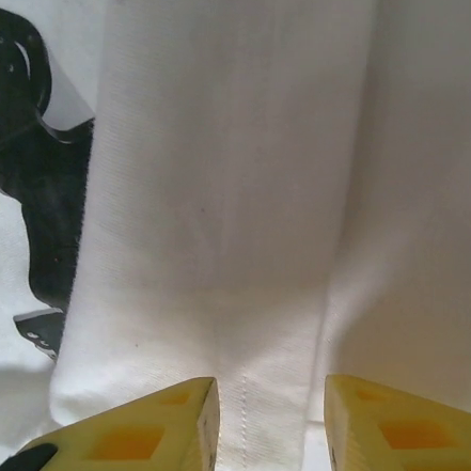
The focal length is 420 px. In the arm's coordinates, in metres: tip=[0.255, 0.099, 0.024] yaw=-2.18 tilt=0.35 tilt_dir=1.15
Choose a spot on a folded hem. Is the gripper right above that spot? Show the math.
Folded hem: pixel (257, 406)
Going straight down, the gripper lands at: (286, 359)
Error right in the picture ≈ -0.006 m
Error up in the picture ≈ -0.015 m
Picture right, in the arm's axes = (cos(yaw), sin(yaw)) = (cos(-2.18), sin(-2.18)) = (-0.572, -0.820)
Picture up, in the arm's axes = (-sin(yaw), cos(yaw)) = (0.820, -0.572)
Move = error right × picture right + error up × picture up = -0.006 × (-0.572, -0.820) + (-0.015) × (0.820, -0.572) = (-0.009, 0.013) m
New position = tip + move = (0.255, 0.099) + (-0.009, 0.013) = (0.246, 0.112) m
Distance to move = √((-0.009)² + 0.013²) = 0.016 m
Lined up (within 0.02 m)? 0.016 < 0.02, so yes
